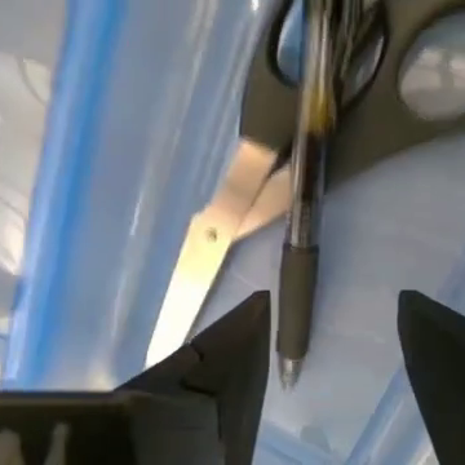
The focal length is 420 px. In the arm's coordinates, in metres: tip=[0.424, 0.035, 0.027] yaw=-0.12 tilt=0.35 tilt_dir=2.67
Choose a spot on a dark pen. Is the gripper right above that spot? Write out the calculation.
Dark pen: pixel (302, 221)
Going straight down, the gripper lands at: (354, 273)
Offset right in the image ≈ -0.014 m
Offset up in the image ≈ 0.018 m
Image right, in the arm's axes = (cos(yaw), sin(yaw)) = (cos(-0.12), sin(-0.12)) = (0.993, -0.120)
Image up, in the arm's axes = (-sin(yaw), cos(yaw)) = (0.120, 0.993)
Move = offset right × image right + offset up × image up = -0.014 × (0.993, -0.120) + 0.018 × (0.120, 0.993) = (-0.012, 0.020) m
Target = tip + move = (0.424, 0.035) + (-0.012, 0.020) = (0.412, 0.055) m
Distance to move = √((-0.012)² + 0.020²) = 0.023 m
Lined up (within 0.02 m)? 0.023 ≥ 0.02, so no
